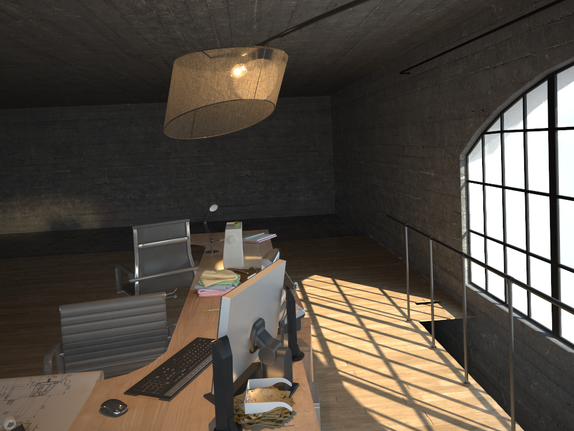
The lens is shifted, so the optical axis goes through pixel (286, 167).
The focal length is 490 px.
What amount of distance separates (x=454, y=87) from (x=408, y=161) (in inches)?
59.1

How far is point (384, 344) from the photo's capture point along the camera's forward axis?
3757 mm

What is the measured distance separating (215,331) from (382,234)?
206 inches

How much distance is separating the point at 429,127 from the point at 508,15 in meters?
1.74

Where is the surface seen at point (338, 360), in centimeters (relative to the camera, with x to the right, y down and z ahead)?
(37, 138, 353)

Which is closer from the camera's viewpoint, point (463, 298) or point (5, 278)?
point (463, 298)

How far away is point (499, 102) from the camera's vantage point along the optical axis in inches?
145

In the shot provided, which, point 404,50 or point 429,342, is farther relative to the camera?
point 404,50

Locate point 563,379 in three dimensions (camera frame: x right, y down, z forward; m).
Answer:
(1.73, 1.33, 3.09)

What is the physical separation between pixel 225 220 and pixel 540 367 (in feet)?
26.3

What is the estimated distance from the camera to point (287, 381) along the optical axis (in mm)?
1625

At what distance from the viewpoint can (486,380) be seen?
4.12 m

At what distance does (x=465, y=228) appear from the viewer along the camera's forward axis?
4460 mm

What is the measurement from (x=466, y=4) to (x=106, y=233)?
823 cm

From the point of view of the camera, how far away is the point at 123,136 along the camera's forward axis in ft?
34.4

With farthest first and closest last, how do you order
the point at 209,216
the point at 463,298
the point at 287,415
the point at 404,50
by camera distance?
the point at 209,216
the point at 404,50
the point at 463,298
the point at 287,415

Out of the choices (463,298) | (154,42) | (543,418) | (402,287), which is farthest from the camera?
(402,287)

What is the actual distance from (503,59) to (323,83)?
192 inches

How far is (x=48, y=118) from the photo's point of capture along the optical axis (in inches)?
407

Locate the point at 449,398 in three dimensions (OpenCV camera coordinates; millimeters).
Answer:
(967, 1378, 2949)

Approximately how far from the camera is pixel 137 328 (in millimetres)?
2410

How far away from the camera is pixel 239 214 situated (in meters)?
10.8

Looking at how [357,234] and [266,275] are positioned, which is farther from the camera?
[357,234]
